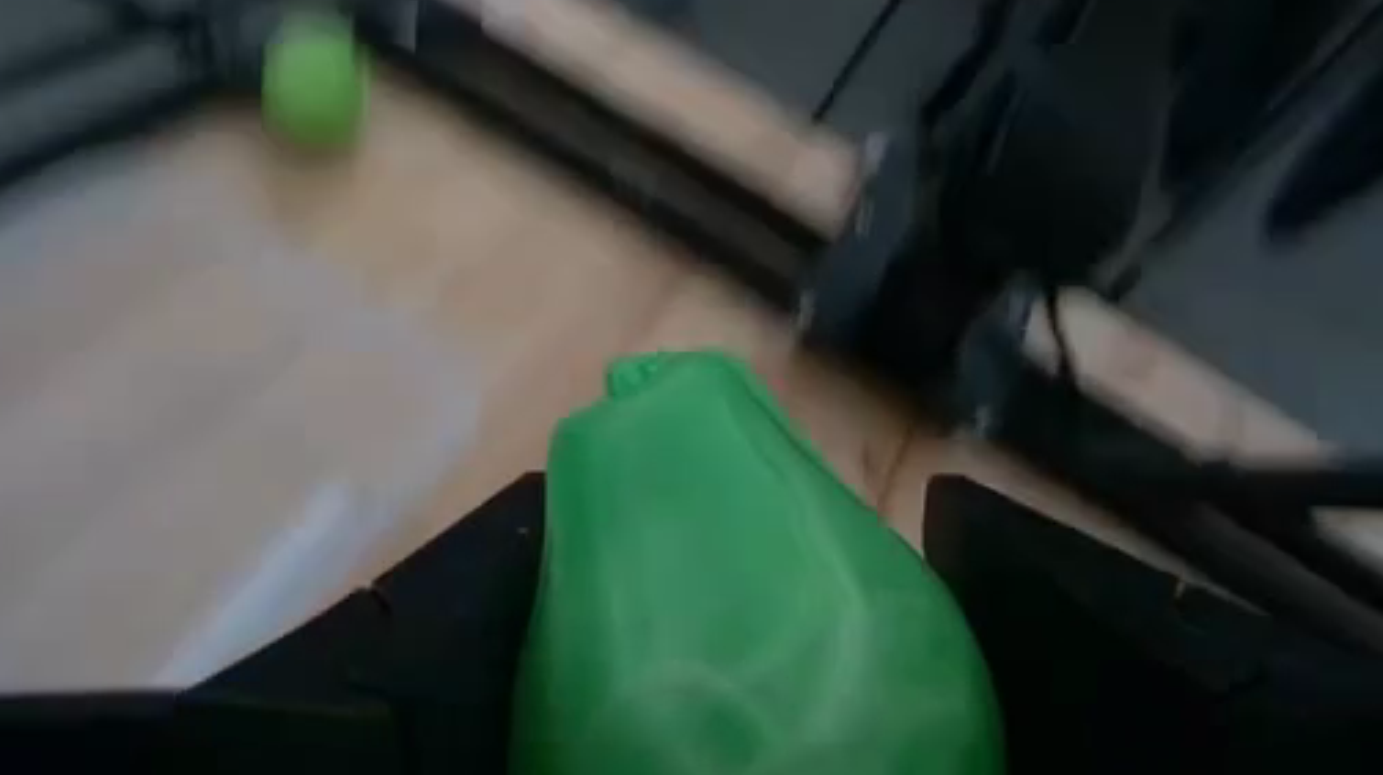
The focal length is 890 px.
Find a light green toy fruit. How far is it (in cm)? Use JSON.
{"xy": [757, 715], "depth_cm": 6.9}
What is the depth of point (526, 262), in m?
0.457
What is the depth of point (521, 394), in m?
0.401
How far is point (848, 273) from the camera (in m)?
0.483
